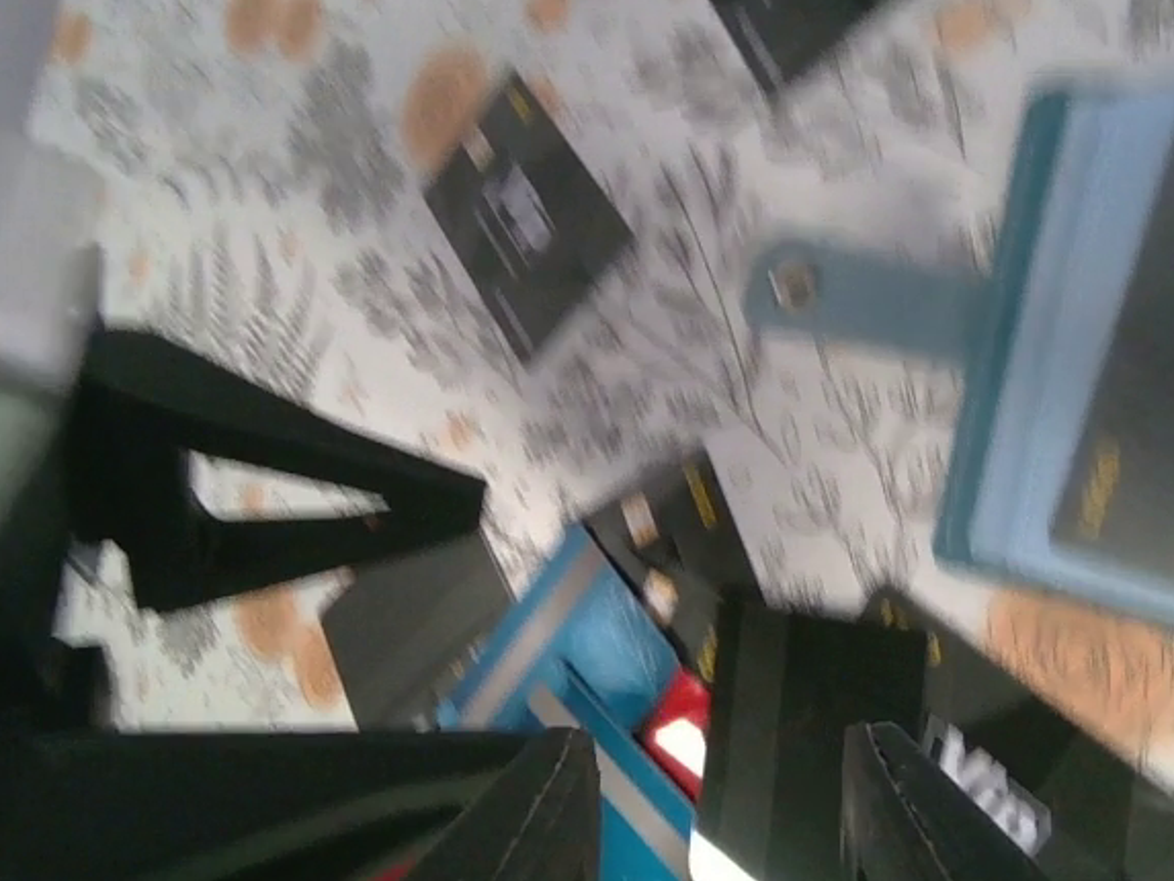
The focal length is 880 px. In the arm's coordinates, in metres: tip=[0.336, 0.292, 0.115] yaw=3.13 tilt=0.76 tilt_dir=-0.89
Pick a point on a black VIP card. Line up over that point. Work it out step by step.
Black VIP card: pixel (539, 234)
Where the gripper would land: (1005, 668)
Offset right in the image: about -0.132 m
Offset up in the image: about 0.121 m
Image right, in the arm's axes = (cos(yaw), sin(yaw)) = (cos(3.13), sin(3.13)) = (-1.000, 0.012)
Image up, in the arm's axes = (-sin(yaw), cos(yaw)) = (-0.012, -1.000)
Move = offset right * image right + offset up * image up = -0.132 * (-1.000, 0.012) + 0.121 * (-0.012, -1.000) = (0.131, -0.123) m
Goal = tip + move = (0.336, 0.292) + (0.131, -0.123) = (0.467, 0.169) m
Distance to move = sqrt(0.131^2 + (-0.123)^2) = 0.180 m
Lined up already (within 0.02 m)? 0.180 >= 0.02, so no
